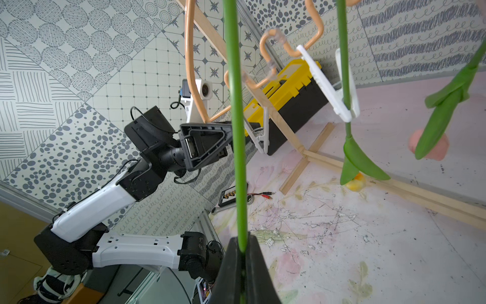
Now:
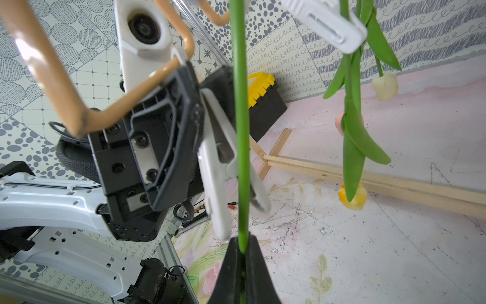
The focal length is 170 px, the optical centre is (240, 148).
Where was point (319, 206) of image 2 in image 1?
[364, 213]
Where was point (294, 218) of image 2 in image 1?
[334, 219]
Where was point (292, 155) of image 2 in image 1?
[335, 153]
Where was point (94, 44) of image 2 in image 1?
[145, 32]
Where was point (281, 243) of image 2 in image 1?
[318, 241]
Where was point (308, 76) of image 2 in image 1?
[361, 64]
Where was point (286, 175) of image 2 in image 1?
[327, 174]
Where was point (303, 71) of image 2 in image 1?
[355, 58]
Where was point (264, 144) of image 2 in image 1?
[302, 136]
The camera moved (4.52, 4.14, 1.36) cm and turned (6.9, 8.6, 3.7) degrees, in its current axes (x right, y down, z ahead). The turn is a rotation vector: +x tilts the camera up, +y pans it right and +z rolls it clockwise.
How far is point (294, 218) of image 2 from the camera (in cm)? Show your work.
Match in image 1: (334, 219)
Lens distortion: small, but non-square pixels can throw off triangulation
Estimated depth ~ 38.6 cm
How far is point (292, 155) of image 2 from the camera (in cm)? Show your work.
Match in image 1: (335, 153)
Lens distortion: small
With the camera's turn undone = (335, 153) rotated by (-6.9, -8.6, -3.7) degrees = (305, 168)
Parallax in x = 305 - 292 = 13 px
Pixels from centre = 305 - 240 = 65 px
Depth = (focal length * move right - pixels from centre * move ahead) / parallax = (170 * 4.52 - 65 * 1.36) / 13 = (768.4 - 88.4) / 13 = 680 / 13 = 52.3 cm
